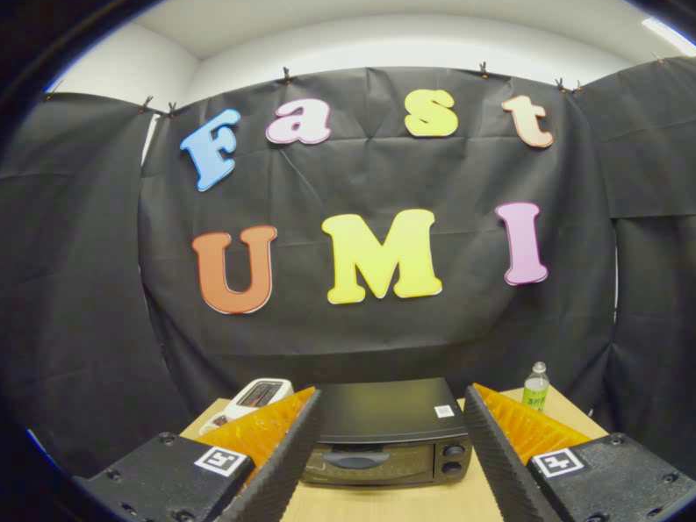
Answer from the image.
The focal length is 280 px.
Check: the toaster oven at pixel x=388, y=434 nearer than 16 cm to camera?
A) No
B) Yes
Answer: A)
How far would I have to move to get from the green-labelled bottle at pixel x=534, y=387 to the white appliance at pixel x=257, y=395 in a straight line?
A) 25.0 cm
B) 65.8 cm
C) 40.5 cm
Answer: B)
Is the green-labelled bottle at pixel x=534, y=387 in front of the surface at x=285, y=90, as seen from the camera?
A) Yes
B) No
Answer: A)
